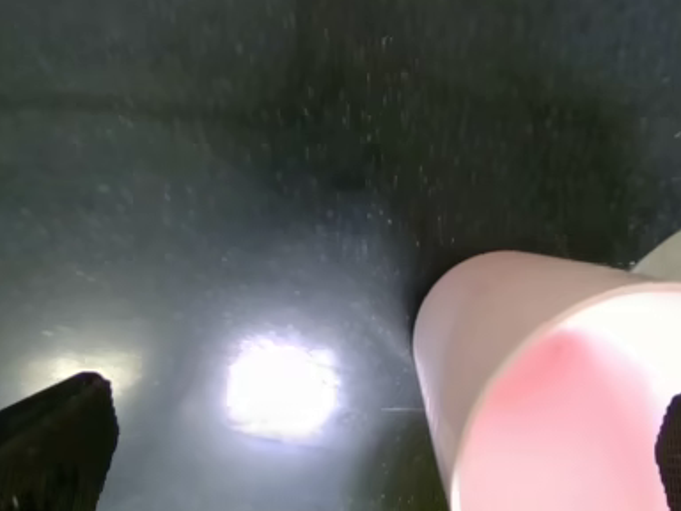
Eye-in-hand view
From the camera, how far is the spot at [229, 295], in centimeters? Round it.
18 cm
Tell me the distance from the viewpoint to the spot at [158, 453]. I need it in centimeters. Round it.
19 cm
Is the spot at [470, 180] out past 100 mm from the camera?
Yes
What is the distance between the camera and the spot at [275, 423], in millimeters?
192 mm
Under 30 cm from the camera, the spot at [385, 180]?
Yes
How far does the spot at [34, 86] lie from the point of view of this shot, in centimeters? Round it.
16 cm
